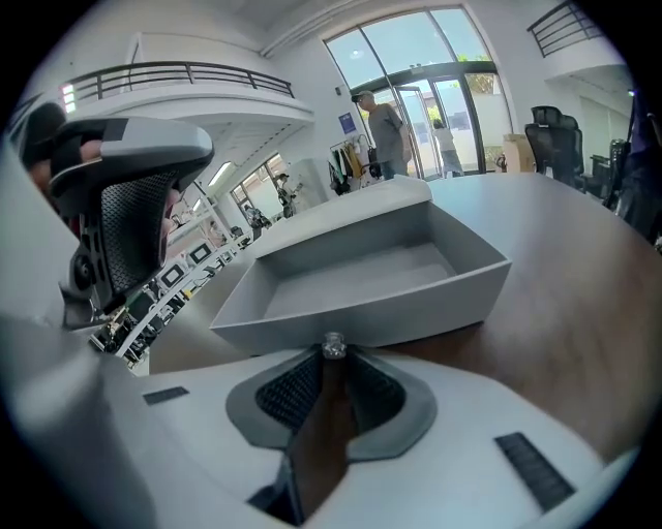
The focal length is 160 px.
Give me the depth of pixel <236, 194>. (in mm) 5250 millimetres
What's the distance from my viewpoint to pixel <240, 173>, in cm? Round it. 445 centimetres
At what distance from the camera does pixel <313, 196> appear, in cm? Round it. 400 centimetres
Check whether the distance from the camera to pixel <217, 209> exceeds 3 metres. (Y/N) Y
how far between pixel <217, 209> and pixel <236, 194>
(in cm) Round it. 124 centimetres
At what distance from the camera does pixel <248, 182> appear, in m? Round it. 4.85 metres
